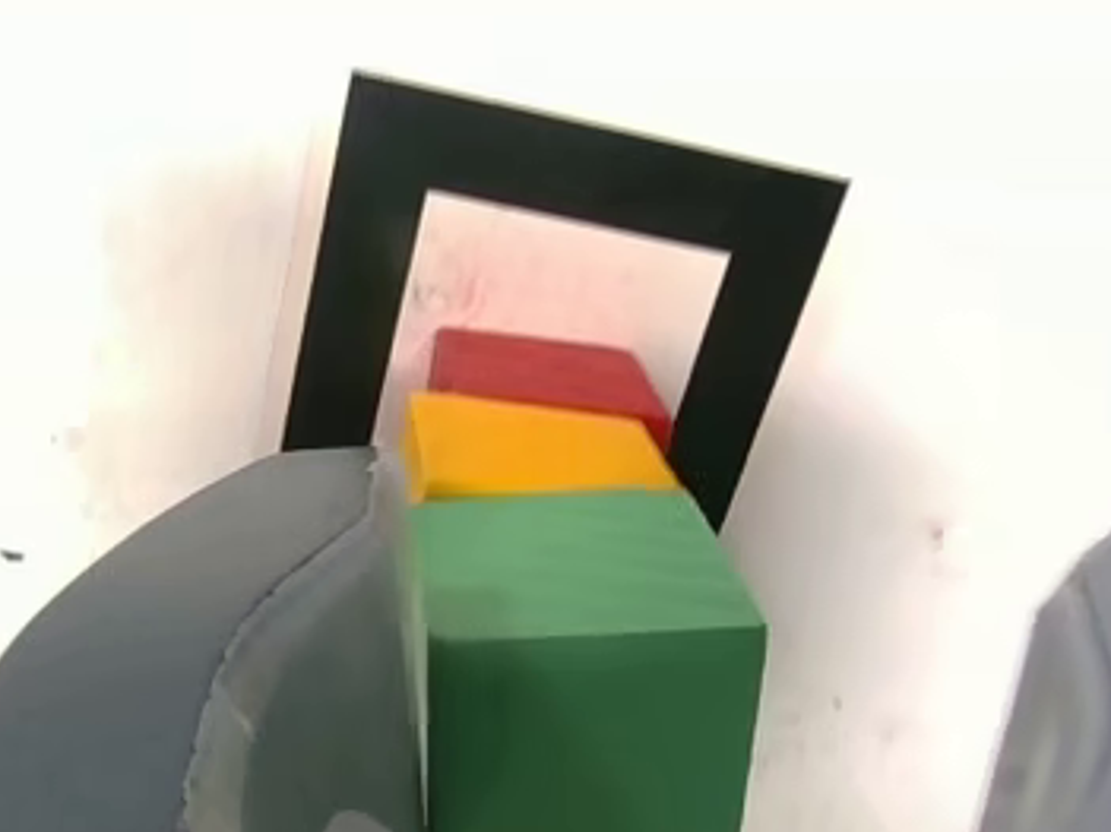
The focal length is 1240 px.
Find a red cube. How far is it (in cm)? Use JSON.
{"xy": [523, 368], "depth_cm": 23.1}
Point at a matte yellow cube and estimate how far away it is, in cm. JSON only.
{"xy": [473, 447], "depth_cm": 18.7}
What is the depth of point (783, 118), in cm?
22.9
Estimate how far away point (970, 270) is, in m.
0.244
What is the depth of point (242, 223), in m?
0.235
